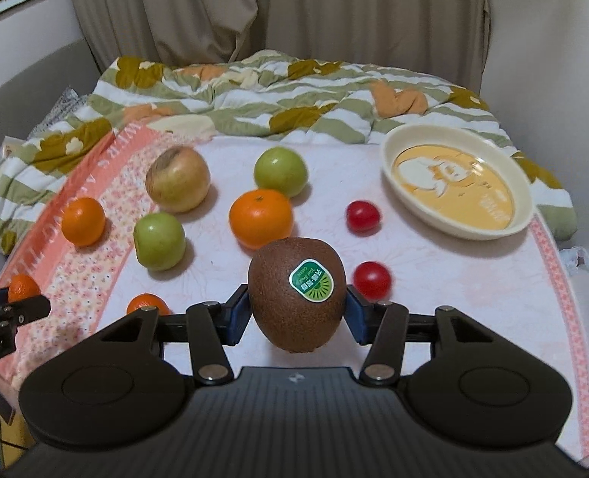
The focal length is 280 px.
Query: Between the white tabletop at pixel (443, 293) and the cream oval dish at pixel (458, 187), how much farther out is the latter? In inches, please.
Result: 2.9 in
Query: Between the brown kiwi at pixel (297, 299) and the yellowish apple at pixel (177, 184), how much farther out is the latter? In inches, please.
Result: 5.4 in
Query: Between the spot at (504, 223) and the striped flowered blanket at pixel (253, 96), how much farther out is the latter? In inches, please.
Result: 22.3 in
